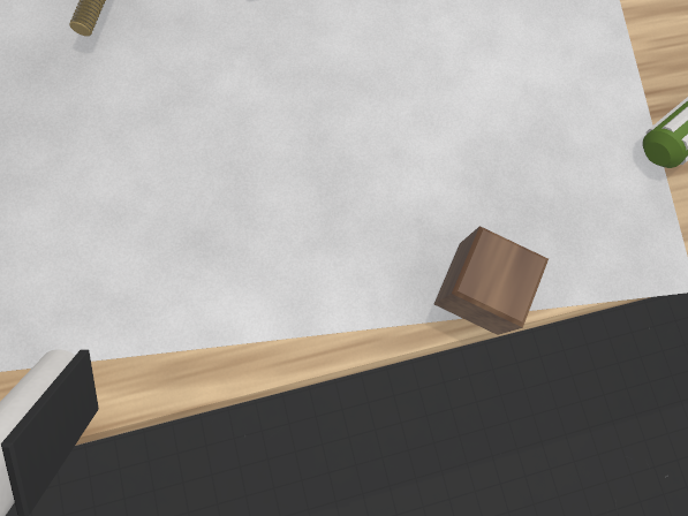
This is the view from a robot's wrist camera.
The image puts the block near 491,281 at a depth of 188 mm.
Looking through the camera, the surface at 85,456 is about 820 mm away.
In camera coordinates, the surface at 411,114 has a depth of 227 mm.
